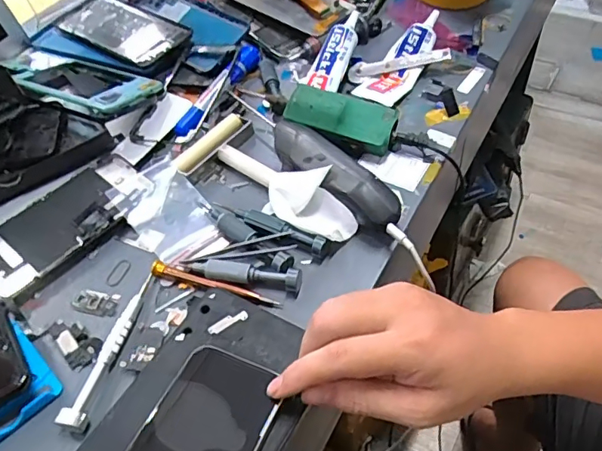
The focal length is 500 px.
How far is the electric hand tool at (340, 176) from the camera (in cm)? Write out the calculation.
Edge pixels: (274, 130), (398, 221)
Actual size across the view ~ 13.0 cm
Size in pixels = sqrt((398 - 274)**2 + (221 - 130)**2) = 154 px
Distance = focal length * actual size / size in pixels = 500 * 13.0 / 154 = 42.2 cm
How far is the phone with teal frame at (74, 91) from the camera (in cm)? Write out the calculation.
Edge pixels: (4, 66), (150, 100)
Actual size across the view ~ 14.8 cm
Size in pixels = sqrt((150 - 4)**2 + (100 - 66)**2) = 150 px
Distance = focal length * actual size / size in pixels = 500 * 14.8 / 150 = 49.3 cm
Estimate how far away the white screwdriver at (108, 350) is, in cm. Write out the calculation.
Edge pixels: (153, 277), (62, 429)
Actual size across the view ~ 12.4 cm
Size in pixels = sqrt((153 - 62)**2 + (429 - 277)**2) = 177 px
Distance = focal length * actual size / size in pixels = 500 * 12.4 / 177 = 35.0 cm
